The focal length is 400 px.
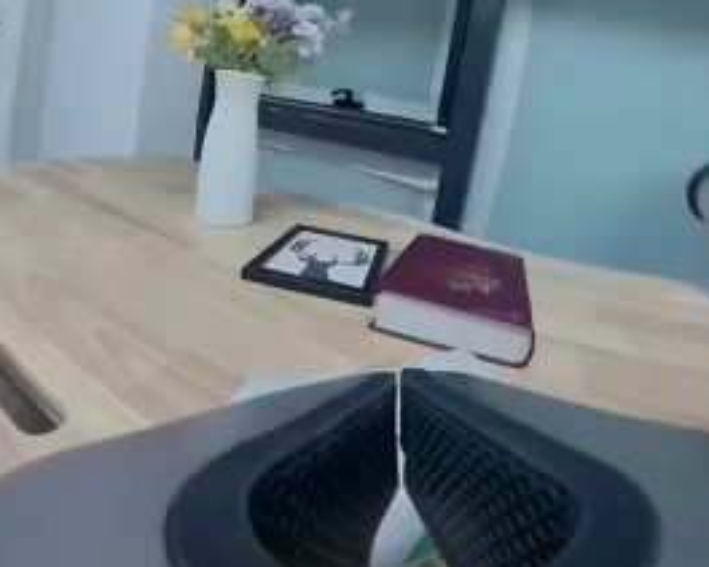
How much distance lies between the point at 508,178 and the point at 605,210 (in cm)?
28.8

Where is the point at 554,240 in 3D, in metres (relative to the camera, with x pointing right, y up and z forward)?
(0.566, 0.105, 1.065)

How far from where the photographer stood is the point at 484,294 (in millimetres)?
414

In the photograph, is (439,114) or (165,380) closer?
(165,380)

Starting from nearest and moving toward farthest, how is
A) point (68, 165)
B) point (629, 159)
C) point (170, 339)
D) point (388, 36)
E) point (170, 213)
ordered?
point (170, 339)
point (170, 213)
point (68, 165)
point (629, 159)
point (388, 36)

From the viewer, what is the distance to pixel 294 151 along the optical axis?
1259mm

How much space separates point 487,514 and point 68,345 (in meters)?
0.338

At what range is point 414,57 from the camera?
1.115 metres

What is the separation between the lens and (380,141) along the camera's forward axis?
1.095 m

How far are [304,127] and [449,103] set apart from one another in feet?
1.508

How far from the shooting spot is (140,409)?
10.39 inches

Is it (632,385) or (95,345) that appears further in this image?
(632,385)

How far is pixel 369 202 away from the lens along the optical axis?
1207 millimetres

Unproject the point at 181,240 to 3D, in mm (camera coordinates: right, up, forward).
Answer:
(-236, 52, 537)

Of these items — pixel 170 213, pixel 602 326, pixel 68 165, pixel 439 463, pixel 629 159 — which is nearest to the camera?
pixel 439 463

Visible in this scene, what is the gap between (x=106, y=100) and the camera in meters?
1.157

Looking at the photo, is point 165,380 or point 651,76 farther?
point 651,76

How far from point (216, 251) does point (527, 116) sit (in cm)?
89.8

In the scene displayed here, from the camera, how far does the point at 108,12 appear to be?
105.9 cm

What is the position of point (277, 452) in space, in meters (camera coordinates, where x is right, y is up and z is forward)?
(-0.014, -0.031, 0.073)

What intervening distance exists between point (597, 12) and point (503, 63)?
30.2 cm

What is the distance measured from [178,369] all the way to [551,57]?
1109 millimetres

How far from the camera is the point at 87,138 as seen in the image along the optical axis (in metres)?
1.250
